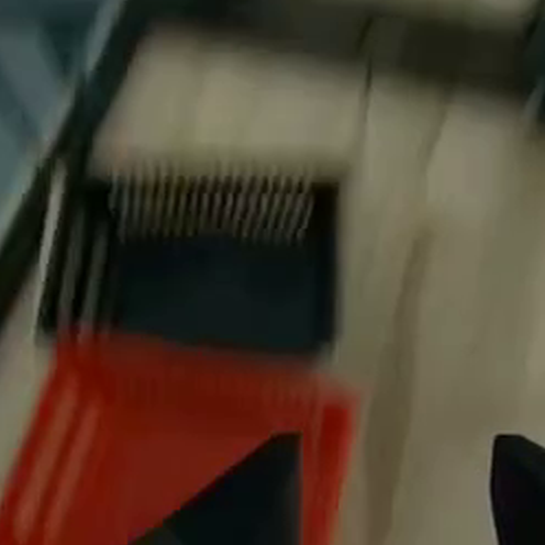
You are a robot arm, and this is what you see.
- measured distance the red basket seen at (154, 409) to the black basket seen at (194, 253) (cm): 11
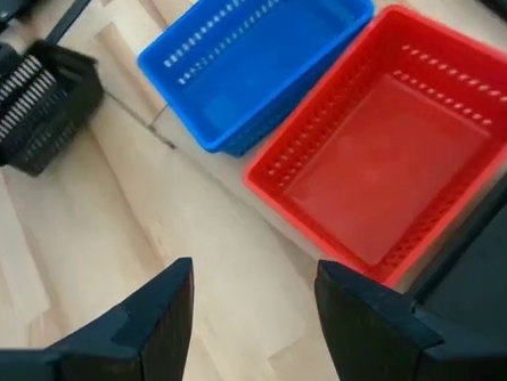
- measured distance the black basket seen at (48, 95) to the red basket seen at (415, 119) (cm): 37
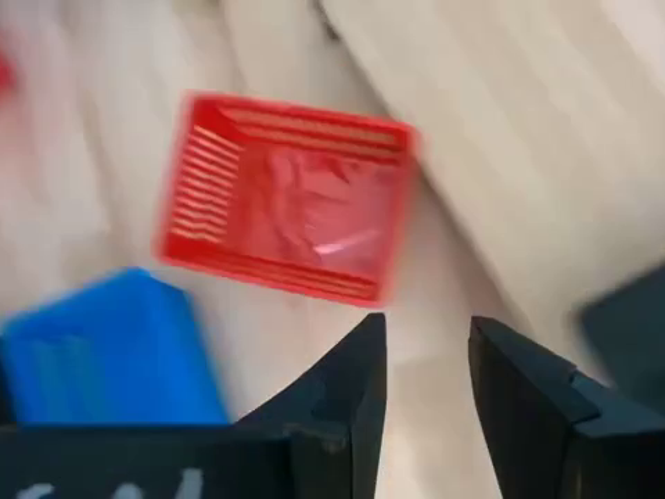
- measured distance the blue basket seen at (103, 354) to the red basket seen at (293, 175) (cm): 21
